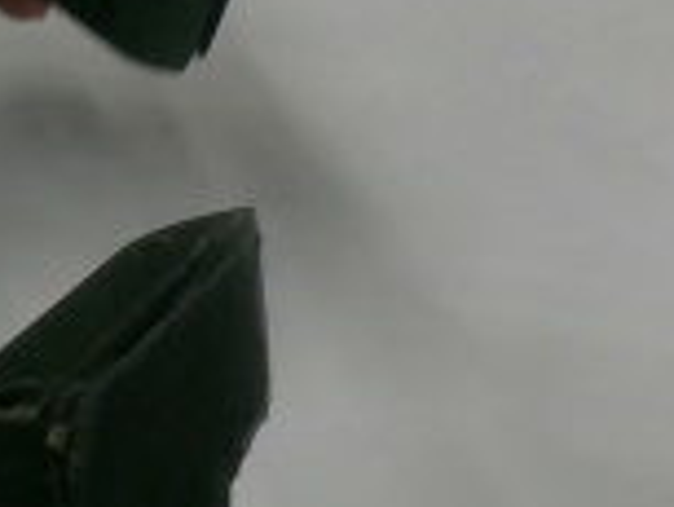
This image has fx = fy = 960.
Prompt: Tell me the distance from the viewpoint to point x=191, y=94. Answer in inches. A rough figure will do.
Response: 15 in

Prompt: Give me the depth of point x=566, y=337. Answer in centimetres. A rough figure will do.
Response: 28 cm

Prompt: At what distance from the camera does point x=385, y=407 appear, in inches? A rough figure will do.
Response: 11 in

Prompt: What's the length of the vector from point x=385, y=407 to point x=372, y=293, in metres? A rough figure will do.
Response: 0.04 m

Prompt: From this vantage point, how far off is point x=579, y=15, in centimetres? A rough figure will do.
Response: 40 cm

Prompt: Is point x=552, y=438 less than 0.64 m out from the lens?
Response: yep

